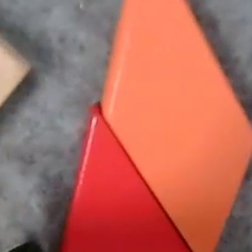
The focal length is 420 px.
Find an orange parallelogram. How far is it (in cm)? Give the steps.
Position in the image: (177, 121)
Edge pixels: (119, 141), (229, 83)
Span in the image = √((229 - 119)² + (141 - 83)²) = 124 px
True span ≈ 2.5 cm
Depth = focal length · true span / span in the image = 420 · 2.5 / 124 = 8.5 cm
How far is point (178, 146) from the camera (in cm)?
9.1
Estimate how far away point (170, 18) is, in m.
0.082
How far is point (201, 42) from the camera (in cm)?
8.3
